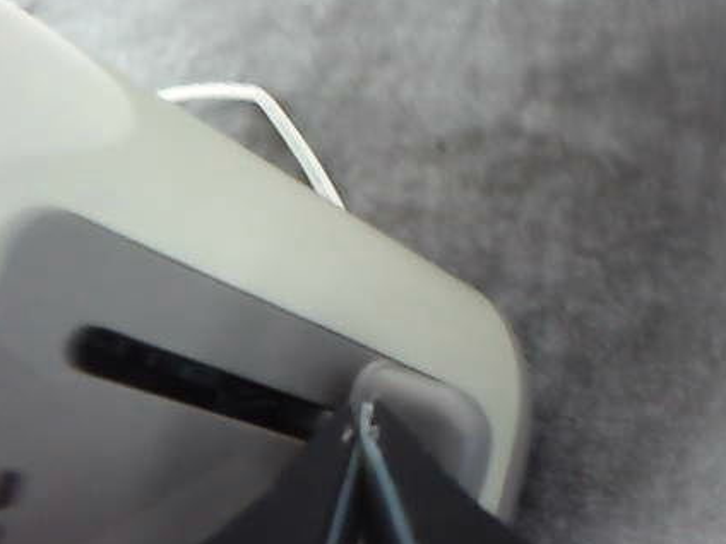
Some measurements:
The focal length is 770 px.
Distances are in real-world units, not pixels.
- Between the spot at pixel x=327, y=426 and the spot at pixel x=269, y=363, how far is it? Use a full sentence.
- The distance separating the spot at pixel x=269, y=363 and the spot at pixel x=327, y=426 is roughly 23 mm.
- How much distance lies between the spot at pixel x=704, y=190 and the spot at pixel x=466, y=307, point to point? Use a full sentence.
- The real-world distance between the spot at pixel x=704, y=190 and the spot at pixel x=466, y=307 is approximately 78 mm.
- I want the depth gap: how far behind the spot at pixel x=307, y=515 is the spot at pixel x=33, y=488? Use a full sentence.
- The spot at pixel x=33, y=488 is more remote from the camera than the spot at pixel x=307, y=515 by 21 mm.
